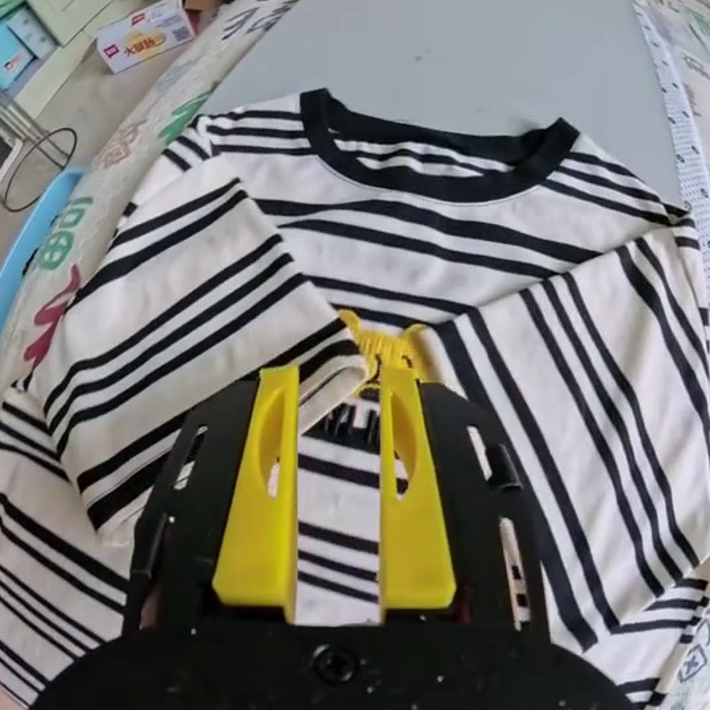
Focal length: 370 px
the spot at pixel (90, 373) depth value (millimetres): 266
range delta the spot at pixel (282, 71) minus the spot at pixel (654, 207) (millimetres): 95
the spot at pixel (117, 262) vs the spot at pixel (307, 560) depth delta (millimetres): 68
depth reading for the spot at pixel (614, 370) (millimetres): 246
